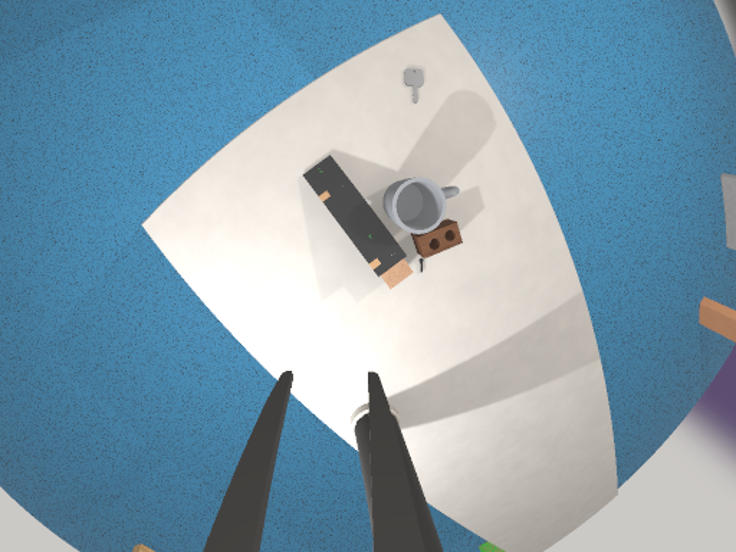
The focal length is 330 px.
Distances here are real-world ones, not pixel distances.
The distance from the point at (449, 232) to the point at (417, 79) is 22.9 cm.
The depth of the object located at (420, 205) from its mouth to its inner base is 6.5 cm.
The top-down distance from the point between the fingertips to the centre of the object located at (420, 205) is 13.5 cm.
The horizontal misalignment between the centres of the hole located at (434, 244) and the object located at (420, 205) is 6.6 cm.
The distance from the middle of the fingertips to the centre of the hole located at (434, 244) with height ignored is 16.2 cm.
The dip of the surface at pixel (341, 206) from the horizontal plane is 18°.
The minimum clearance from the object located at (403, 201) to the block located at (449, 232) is 1.3 cm.
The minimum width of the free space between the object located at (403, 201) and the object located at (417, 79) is 11.4 cm.
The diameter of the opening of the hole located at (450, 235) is 1.6 cm.
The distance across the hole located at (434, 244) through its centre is 1.6 cm.
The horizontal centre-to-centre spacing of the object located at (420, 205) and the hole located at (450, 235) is 7.3 cm.
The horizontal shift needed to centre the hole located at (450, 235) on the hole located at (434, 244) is 2.6 cm.
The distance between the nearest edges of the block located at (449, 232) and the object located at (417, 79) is 17.7 cm.
